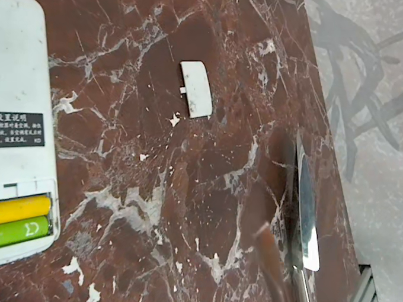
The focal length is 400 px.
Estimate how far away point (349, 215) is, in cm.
68.1
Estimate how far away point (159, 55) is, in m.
0.341
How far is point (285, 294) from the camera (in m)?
0.415
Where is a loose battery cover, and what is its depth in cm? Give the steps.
Position in the image: (196, 88)
Endpoints: (189, 60), (200, 117)
Size in the image = sqrt((200 - 189)^2 + (117 - 60)^2) = 58 px
Physical size: about 5.1 cm
Distance = focal length * physical size / size in the image = 400 * 5.1 / 58 = 35.2 cm
